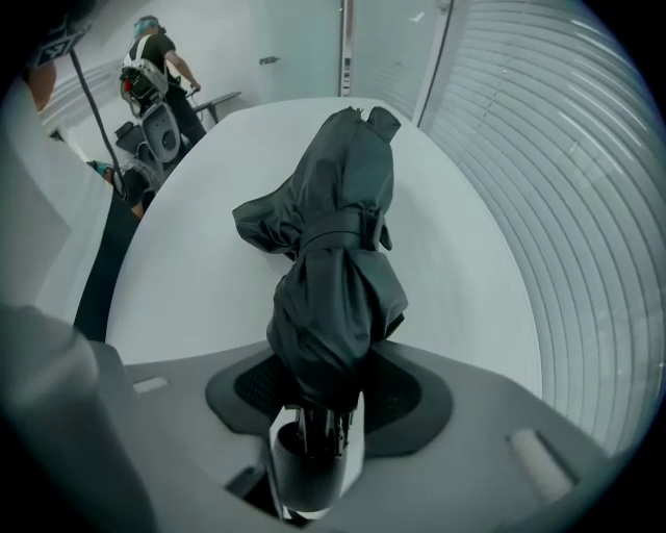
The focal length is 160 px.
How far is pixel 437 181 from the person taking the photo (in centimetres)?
26.9

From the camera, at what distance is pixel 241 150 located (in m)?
0.253

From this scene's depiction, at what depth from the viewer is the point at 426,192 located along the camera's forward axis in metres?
0.255

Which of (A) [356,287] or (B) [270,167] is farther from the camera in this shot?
(B) [270,167]

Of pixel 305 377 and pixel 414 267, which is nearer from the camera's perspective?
pixel 305 377

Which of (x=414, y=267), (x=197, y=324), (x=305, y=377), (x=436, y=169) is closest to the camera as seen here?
(x=305, y=377)

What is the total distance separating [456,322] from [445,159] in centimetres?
39.1

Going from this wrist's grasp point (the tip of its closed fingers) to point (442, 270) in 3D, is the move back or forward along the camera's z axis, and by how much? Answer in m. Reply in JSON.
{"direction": "forward", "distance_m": 0.107}

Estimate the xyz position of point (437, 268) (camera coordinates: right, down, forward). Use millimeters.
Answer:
(159, 5, 214)

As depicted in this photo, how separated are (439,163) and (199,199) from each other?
1.654 feet

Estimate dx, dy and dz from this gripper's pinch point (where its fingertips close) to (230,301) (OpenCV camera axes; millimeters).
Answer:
(-112, -11, 55)

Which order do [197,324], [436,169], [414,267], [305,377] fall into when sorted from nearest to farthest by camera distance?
[305,377] < [197,324] < [414,267] < [436,169]

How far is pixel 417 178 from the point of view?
26.5 centimetres

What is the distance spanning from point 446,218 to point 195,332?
16.63 inches

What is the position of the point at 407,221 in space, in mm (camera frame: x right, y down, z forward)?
(119, -70, 234)

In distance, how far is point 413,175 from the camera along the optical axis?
26.7 cm

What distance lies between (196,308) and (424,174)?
446mm

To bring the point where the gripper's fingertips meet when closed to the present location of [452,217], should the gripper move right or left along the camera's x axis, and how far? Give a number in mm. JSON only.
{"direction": "right", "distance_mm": 229}

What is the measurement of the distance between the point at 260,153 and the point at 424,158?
35.4 centimetres

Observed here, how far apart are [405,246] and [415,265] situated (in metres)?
0.033

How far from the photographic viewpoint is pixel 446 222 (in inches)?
9.47

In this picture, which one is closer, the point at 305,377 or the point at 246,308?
the point at 305,377

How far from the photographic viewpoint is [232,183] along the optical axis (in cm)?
21.9

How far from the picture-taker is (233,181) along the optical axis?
221 mm

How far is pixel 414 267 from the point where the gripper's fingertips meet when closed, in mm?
170

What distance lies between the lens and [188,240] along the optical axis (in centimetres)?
18.1

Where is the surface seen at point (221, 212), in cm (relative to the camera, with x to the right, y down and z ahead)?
(-16.5, -7.7, 19.7)
